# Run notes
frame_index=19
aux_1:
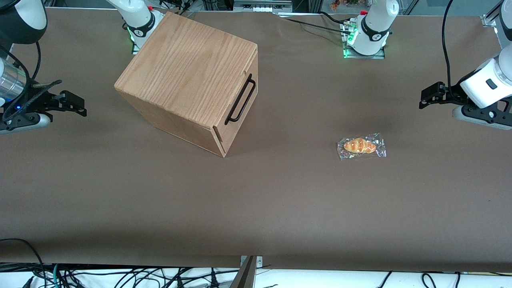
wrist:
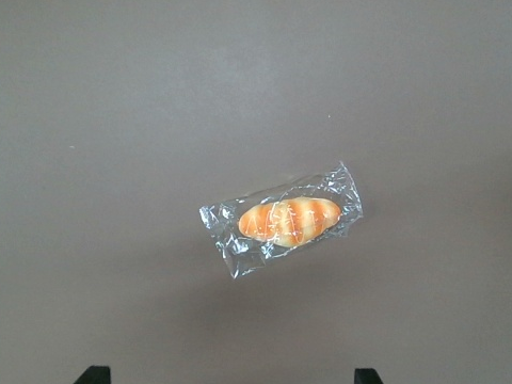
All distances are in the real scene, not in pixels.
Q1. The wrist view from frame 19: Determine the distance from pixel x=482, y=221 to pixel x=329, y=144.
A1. About 0.246 m

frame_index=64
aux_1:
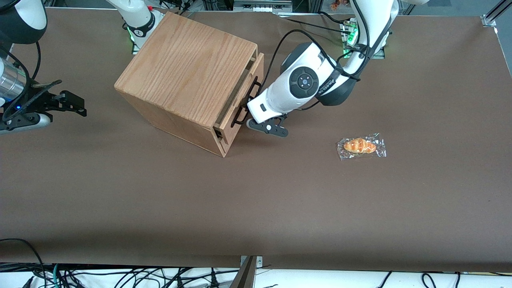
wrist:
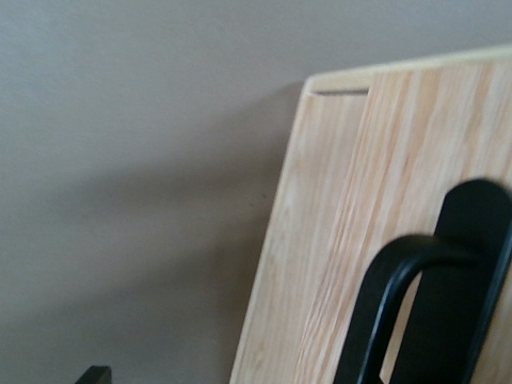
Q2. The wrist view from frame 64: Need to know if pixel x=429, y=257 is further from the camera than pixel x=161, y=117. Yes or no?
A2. No

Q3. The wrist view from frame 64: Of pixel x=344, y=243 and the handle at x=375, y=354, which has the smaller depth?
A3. The handle at x=375, y=354

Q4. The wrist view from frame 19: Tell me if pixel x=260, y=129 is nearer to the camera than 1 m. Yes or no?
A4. Yes

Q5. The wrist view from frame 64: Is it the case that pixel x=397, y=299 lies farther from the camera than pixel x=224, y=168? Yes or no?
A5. No

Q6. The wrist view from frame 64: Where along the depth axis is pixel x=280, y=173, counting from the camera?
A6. About 0.375 m

